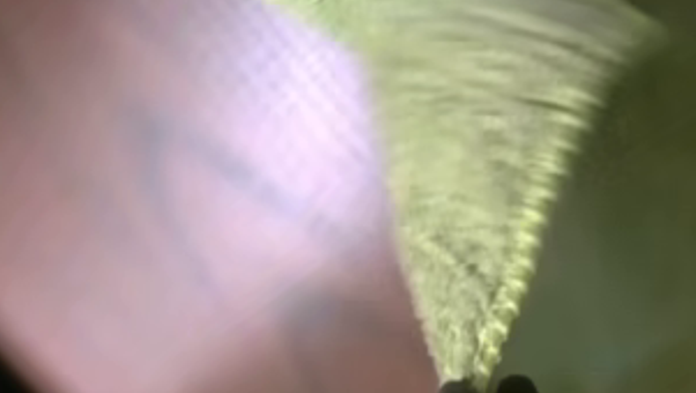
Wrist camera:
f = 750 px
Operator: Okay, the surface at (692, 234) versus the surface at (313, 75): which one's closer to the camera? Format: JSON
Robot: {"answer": "surface at (692, 234)"}
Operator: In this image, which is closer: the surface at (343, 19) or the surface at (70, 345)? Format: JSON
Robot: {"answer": "surface at (343, 19)"}
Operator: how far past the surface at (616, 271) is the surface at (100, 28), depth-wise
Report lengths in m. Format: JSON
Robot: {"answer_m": 0.072}
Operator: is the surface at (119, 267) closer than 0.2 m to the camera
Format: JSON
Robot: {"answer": false}
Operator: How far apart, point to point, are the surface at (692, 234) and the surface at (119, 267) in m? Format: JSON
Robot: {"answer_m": 0.249}
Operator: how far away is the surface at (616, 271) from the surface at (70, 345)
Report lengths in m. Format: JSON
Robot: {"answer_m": 0.271}
